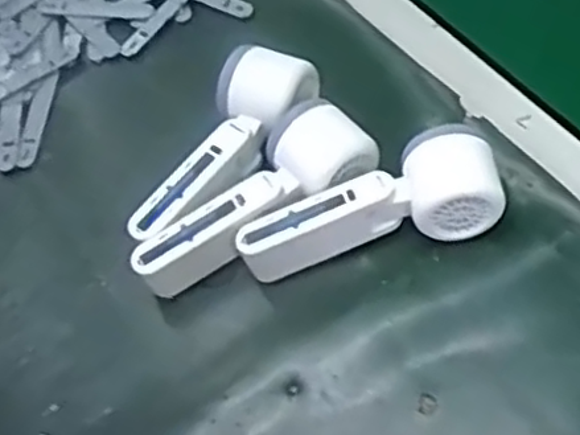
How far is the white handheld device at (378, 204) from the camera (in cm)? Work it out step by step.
Edges: (239, 255), (498, 169)
Actual span ~ 17.4 cm
Span in pixels = sqrt((498 - 239)**2 + (255 - 169)**2) = 273 px
Focal length ~ 820 px
Depth = focal length * actual span / span in pixels = 820 * 17.4 / 273 = 52.3 cm
